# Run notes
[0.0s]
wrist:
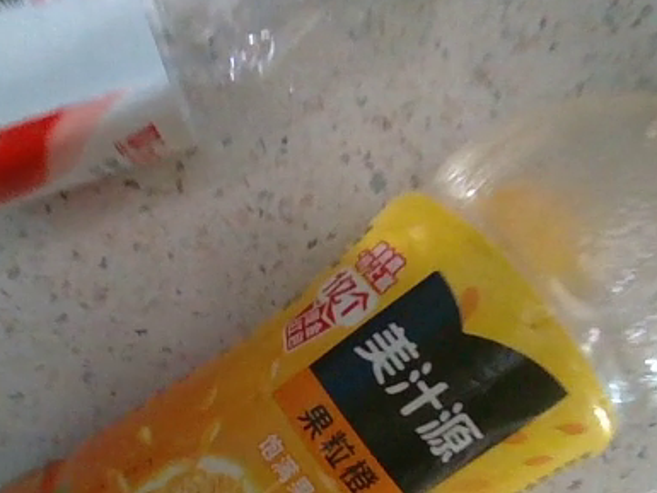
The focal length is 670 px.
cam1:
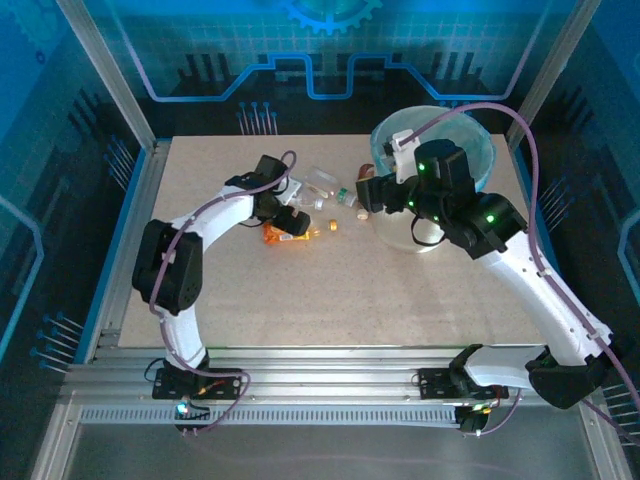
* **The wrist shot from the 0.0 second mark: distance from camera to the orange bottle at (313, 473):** 10.6 cm
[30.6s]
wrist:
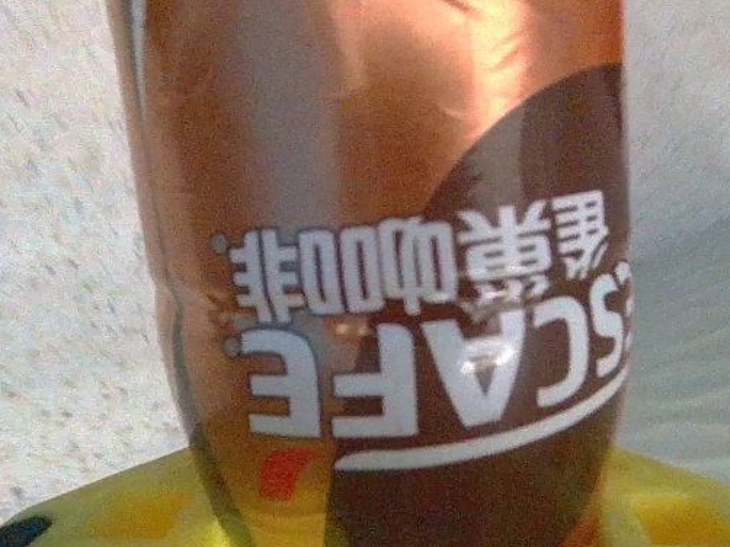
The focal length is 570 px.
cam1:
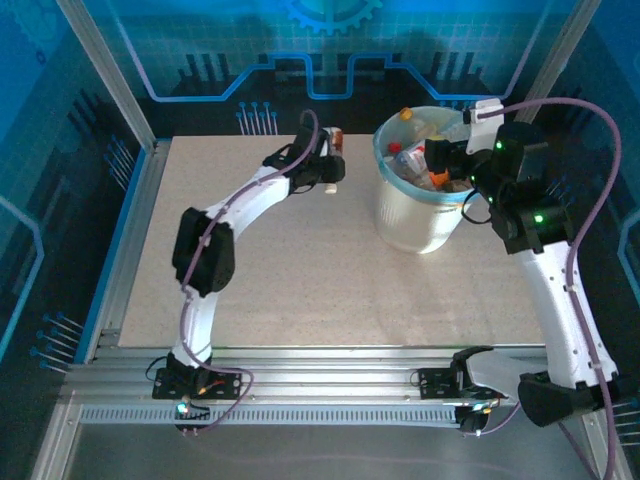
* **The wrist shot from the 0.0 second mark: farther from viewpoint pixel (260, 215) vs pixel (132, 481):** Pixel (260, 215)
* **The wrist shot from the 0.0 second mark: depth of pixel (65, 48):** 10.2 cm
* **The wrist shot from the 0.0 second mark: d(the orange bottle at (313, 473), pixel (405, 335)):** 2.7 cm
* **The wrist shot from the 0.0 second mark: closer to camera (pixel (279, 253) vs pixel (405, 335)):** Pixel (405, 335)
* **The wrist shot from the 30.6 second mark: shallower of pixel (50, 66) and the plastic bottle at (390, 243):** The plastic bottle at (390, 243)
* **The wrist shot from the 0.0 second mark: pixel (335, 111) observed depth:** 16.7 cm
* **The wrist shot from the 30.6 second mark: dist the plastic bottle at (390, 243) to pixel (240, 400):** 2.4 cm
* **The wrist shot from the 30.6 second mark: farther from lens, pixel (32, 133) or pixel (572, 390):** Pixel (32, 133)
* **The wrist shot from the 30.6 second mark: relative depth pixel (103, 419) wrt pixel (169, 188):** 16.3 cm
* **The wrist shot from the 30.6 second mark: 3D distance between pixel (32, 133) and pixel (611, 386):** 26.2 cm
